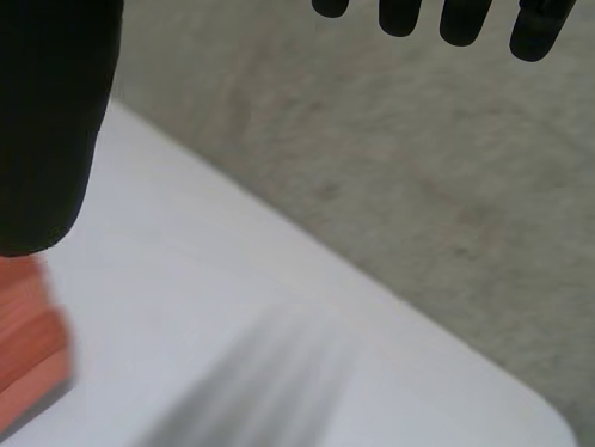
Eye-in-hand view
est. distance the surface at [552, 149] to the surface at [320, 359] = 38.7 centimeters.
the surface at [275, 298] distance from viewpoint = 50.3 centimeters.
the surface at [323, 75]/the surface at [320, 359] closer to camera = The surface at [320, 359].
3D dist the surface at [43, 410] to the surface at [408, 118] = 51.6 centimeters.
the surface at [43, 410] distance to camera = 27.7 centimeters.
